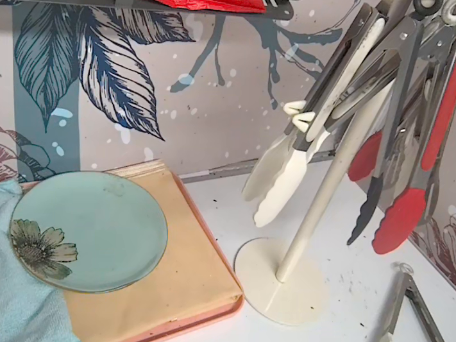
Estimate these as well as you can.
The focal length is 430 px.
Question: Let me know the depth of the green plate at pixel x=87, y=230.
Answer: 58 cm

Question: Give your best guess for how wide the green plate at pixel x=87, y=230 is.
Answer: 20 cm

